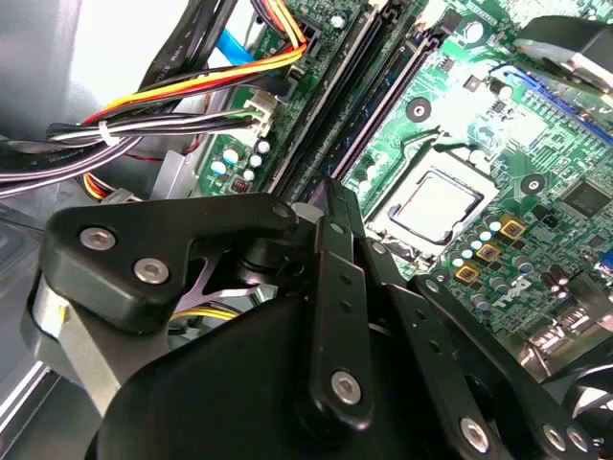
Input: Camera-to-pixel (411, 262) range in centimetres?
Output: 22.7 cm
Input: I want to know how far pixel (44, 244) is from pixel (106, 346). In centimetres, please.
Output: 2.2 cm
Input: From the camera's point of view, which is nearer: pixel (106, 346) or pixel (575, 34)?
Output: pixel (106, 346)
